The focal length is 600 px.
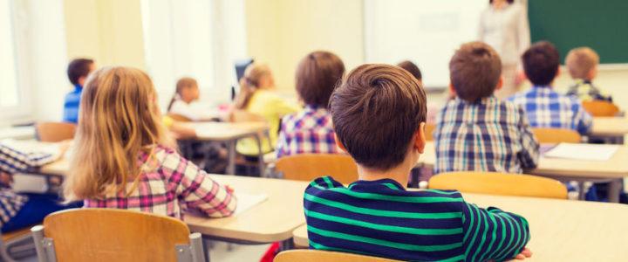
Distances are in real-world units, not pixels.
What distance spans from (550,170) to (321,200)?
152 cm

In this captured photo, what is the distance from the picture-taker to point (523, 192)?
6.10ft

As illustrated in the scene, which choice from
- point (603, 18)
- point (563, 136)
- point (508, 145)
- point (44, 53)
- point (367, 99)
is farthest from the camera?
point (603, 18)

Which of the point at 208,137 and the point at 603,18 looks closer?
the point at 208,137

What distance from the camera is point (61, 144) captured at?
331 centimetres

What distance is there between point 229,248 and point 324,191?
8.39 feet

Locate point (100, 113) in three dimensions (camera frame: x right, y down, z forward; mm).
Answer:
(-639, -51, 1794)

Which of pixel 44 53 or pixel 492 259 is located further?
pixel 44 53

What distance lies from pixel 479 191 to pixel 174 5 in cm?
478

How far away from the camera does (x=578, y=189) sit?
9.53 feet

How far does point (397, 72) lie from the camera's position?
120 cm

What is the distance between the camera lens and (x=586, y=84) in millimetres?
4562

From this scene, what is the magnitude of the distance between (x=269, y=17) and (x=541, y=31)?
3.06m

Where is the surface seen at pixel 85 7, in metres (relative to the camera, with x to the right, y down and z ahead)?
(-1.81, -0.97, 4.73)

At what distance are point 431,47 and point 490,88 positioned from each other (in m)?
4.28

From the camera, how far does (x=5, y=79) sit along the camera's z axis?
4652 millimetres

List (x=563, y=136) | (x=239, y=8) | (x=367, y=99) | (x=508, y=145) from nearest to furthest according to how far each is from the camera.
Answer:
(x=367, y=99) < (x=508, y=145) < (x=563, y=136) < (x=239, y=8)

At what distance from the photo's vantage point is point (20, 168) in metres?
2.87

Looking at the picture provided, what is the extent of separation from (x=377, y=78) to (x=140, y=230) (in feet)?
2.41

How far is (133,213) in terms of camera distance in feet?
4.90

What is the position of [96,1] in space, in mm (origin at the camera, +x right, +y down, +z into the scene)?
(-1757, -1046, 4836)

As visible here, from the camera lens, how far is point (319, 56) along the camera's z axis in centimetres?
285
